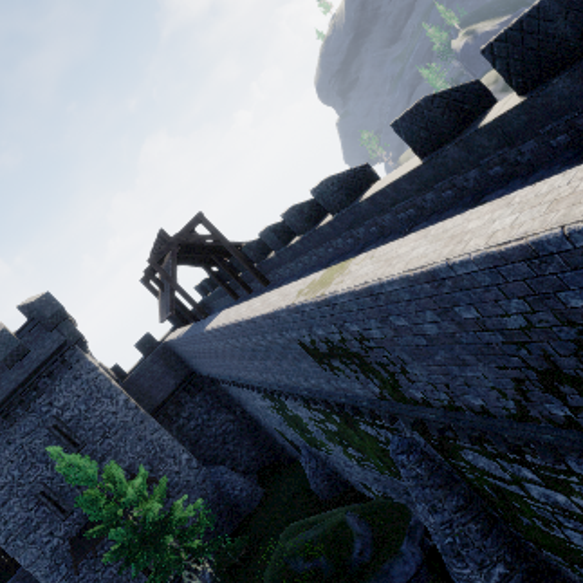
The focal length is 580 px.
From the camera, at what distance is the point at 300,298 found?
1025 centimetres

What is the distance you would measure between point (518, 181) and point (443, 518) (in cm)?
807

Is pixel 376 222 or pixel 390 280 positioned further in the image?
pixel 376 222

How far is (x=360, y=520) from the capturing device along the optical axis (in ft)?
59.5

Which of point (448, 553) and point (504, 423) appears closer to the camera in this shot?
point (504, 423)

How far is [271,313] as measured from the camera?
1181 centimetres

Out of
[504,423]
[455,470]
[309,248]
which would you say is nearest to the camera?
[504,423]

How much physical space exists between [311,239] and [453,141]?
26.3 feet

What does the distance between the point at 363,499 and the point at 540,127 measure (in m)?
20.4

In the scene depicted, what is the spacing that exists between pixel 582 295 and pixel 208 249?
71.7ft

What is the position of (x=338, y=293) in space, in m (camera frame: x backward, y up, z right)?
(-8.39, -0.03, 0.67)

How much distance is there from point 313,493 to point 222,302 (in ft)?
40.4

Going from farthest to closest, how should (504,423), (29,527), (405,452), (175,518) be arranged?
1. (29,527)
2. (175,518)
3. (405,452)
4. (504,423)

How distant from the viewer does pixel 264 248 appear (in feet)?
78.9

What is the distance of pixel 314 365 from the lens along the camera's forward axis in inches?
493

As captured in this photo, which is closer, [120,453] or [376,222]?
[376,222]

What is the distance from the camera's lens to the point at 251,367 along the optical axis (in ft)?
61.2

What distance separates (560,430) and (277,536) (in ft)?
79.4

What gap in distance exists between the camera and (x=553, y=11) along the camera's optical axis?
7817 millimetres

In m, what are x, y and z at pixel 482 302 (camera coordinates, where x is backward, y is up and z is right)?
(-5.77, -0.11, 1.88)

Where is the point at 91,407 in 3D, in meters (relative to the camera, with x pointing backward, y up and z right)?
(-31.75, -6.42, -11.17)

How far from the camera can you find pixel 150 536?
78.8 ft

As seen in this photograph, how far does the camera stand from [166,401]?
3551cm
